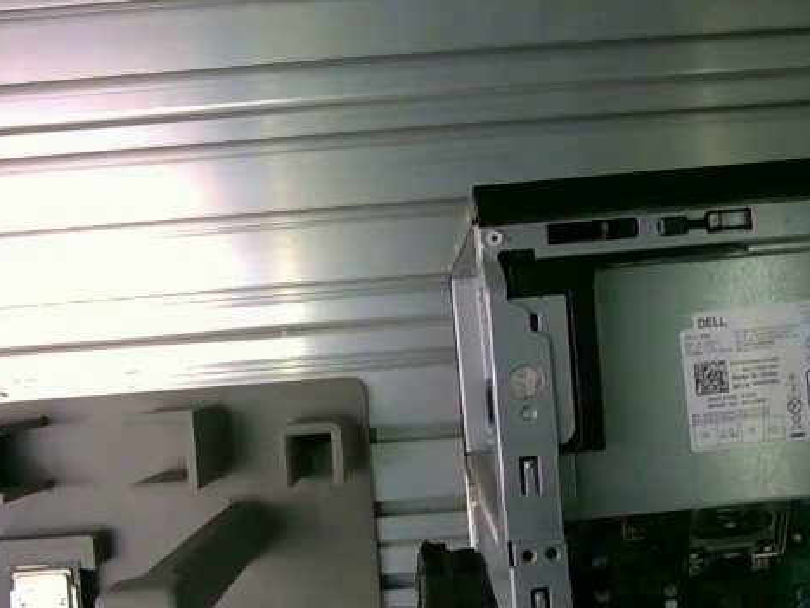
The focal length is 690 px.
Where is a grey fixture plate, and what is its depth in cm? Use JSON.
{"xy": [218, 527], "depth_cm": 31.0}
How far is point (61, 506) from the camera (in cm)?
36.2
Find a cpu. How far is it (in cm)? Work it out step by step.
Location: (44, 598)
Edge pixels: (11, 601), (80, 601)
Span in the image = 80 - 11 = 69 px
True span ≈ 3.5 cm
Distance = focal length × true span / span in the image = 690 × 3.5 / 69 = 35.0 cm
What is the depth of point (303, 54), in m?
0.365
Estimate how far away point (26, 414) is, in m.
0.364
